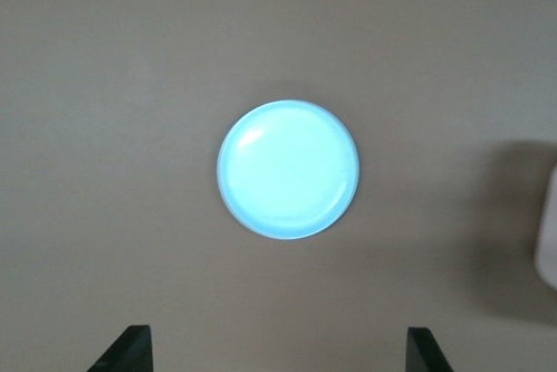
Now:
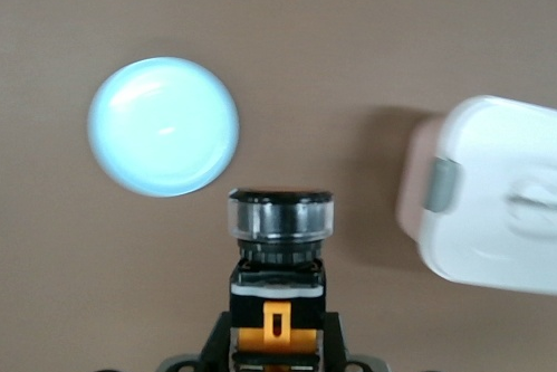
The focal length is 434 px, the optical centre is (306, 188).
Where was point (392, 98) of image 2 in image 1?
[525, 133]
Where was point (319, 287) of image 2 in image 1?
moved
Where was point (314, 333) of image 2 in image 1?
moved
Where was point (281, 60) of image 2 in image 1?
[404, 98]
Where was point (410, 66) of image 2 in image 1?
[544, 97]
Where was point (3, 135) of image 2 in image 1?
[139, 180]
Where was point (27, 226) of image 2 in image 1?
[156, 267]
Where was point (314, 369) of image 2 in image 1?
moved
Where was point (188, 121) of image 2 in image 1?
[309, 162]
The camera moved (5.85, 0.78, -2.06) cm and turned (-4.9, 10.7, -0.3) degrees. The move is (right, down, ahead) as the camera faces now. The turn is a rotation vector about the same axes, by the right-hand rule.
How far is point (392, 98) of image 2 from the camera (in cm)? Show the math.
Match in image 1: (525, 133)
Lens distortion: small
With the camera's turn undone = (525, 133) rotated by (4.9, -10.7, 0.3) degrees = (434, 101)
Shift in x = 434 - 392 = 42 px
Pixels from centre = 434 - 306 = 128 px
Depth = (focal length * move right - pixels from centre * move ahead) / shift = (434 * 5.85 - 128 * (-2.06)) / 42 = (2538.9 - (-263.68)) / 42 = 2802.58 / 42 = 66.7 cm
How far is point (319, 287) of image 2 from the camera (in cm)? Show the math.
Match in image 1: it moved, so can't triangulate
Depth by eye ≈ 13.6 cm
